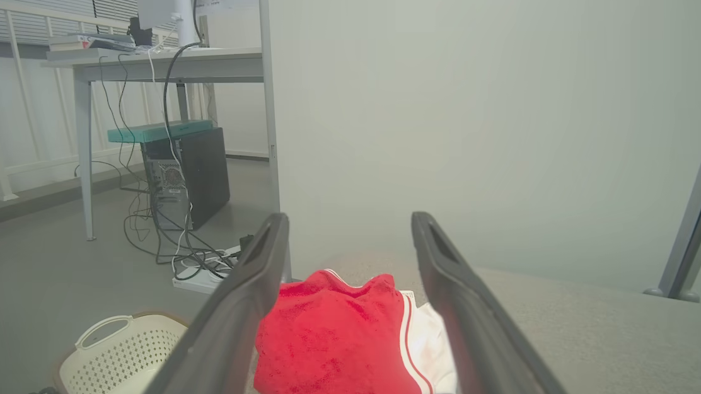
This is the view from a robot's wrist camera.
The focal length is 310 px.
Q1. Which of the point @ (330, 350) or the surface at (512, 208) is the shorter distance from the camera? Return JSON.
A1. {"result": "point @ (330, 350)"}

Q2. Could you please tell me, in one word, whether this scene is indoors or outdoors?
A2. Indoors

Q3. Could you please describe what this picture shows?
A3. Two dark gripper fingers reach towards a crumpled piece of fabric in front of a pale panel, with a basket, a desk, a computer tower and tangled cables to the left.

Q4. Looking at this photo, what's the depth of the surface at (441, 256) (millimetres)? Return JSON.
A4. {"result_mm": 83}

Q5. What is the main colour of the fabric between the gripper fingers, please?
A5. The fabric is mainly red.

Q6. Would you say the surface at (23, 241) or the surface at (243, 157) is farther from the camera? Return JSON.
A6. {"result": "surface at (243, 157)"}

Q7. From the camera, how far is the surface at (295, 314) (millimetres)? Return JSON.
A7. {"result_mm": 320}

